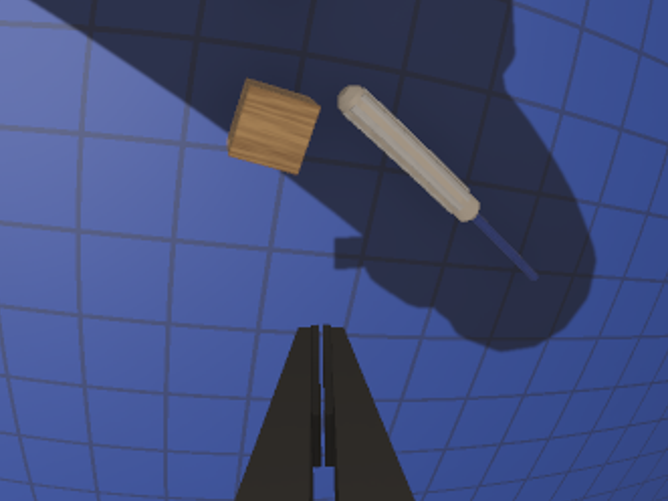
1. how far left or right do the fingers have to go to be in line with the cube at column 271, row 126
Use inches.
left: 0.6
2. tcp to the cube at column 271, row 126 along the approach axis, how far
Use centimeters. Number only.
8.7
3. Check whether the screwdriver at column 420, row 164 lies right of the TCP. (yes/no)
Yes
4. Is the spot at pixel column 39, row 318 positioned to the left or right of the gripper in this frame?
left
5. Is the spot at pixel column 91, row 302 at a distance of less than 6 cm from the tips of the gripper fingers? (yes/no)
No
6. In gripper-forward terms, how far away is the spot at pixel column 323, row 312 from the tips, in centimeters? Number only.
10.8
